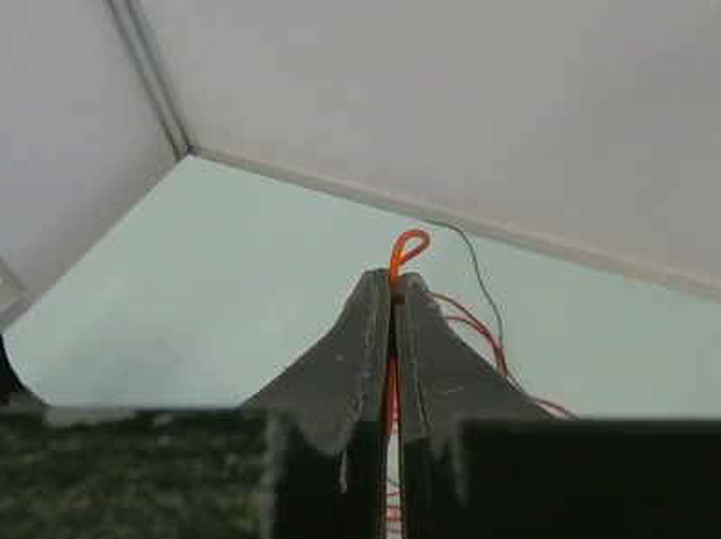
From where the picture was taken, the point at x=122, y=358 is about 0.807 metres away.
Between the point at x=98, y=303 and the point at x=378, y=19, the one closer to the camera is the point at x=378, y=19.
The point at x=711, y=51 has a depth from the camera of 0.561 metres.
